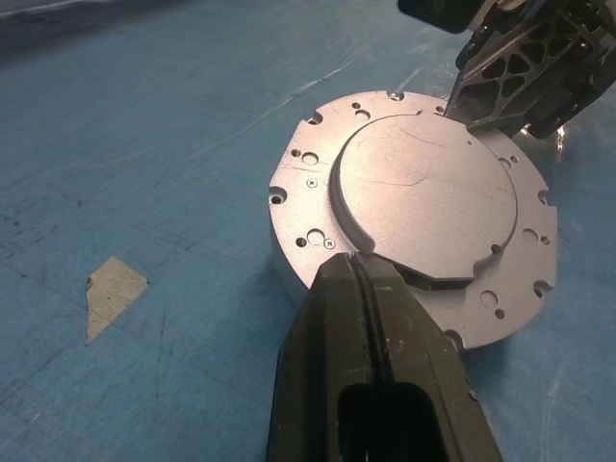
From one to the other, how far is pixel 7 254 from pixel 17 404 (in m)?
0.07

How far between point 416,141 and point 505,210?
0.04m

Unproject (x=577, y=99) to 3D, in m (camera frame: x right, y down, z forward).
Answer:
(0.115, -0.058, 0.161)

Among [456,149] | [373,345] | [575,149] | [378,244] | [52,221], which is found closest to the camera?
[373,345]

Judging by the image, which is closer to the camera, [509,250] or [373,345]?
[373,345]

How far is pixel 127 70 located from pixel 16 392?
0.28m

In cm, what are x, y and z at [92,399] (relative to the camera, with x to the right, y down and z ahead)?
(-6.5, 5.0, 11.2)

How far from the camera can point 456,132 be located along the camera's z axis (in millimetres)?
132

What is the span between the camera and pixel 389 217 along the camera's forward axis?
106 millimetres

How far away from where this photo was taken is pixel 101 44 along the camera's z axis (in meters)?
0.36

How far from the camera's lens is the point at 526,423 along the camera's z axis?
107 mm

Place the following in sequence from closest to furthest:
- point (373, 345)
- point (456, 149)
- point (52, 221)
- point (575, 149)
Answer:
point (373, 345) < point (456, 149) < point (52, 221) < point (575, 149)

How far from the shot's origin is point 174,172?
20.1 centimetres

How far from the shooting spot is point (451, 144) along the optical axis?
12.7 cm

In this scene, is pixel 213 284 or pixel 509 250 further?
pixel 213 284

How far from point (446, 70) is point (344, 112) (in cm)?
22.1

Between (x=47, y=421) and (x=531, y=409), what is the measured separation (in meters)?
0.14

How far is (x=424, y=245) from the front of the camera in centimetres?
10.3

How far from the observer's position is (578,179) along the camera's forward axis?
19.8 cm

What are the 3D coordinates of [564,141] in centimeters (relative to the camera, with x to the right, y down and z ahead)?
(15.5, -5.7, 22.9)

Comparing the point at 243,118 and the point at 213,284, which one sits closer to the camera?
the point at 213,284

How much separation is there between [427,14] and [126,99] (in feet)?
0.68

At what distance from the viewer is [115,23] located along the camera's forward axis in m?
0.41
